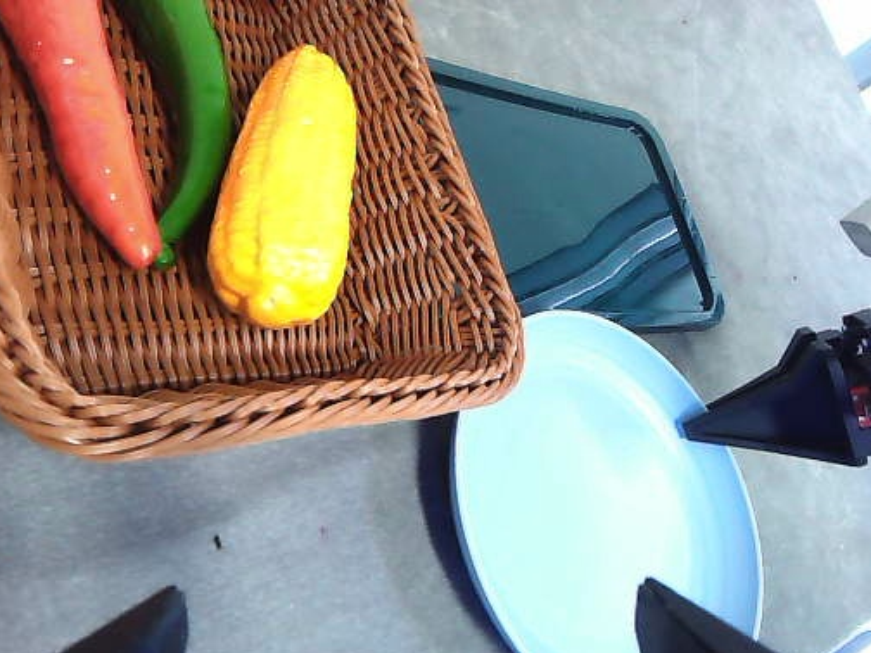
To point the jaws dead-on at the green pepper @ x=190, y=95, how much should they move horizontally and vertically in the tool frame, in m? 0.084 to the left and 0.080 up
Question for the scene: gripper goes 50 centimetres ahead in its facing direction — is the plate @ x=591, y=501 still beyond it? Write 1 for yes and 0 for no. 0
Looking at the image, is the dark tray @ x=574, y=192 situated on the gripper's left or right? right
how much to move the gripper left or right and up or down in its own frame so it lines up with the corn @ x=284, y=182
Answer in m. 0.046 to the left and 0.051 up
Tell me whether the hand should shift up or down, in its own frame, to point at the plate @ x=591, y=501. down
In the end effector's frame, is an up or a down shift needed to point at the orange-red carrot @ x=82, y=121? up
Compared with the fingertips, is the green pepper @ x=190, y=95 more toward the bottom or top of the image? top
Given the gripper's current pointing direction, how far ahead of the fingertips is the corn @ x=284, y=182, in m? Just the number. 0.179
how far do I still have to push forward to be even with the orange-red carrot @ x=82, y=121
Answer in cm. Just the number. 17.3
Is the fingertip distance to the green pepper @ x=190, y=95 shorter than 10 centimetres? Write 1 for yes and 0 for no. 0
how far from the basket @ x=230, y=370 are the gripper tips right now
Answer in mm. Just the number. 190
